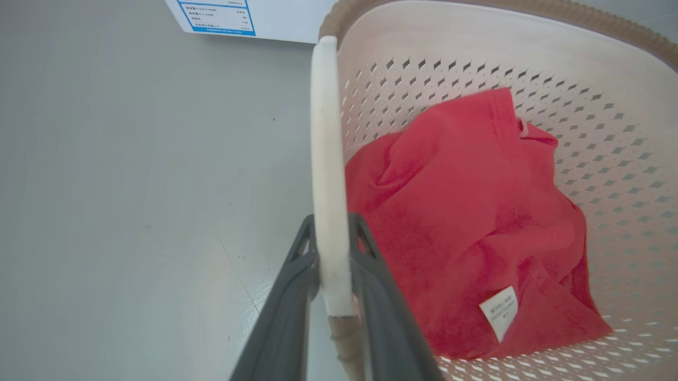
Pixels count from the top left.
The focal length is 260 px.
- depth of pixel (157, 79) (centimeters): 32
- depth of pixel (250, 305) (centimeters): 28
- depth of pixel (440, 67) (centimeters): 21
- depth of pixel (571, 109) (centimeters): 23
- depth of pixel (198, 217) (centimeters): 29
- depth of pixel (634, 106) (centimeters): 20
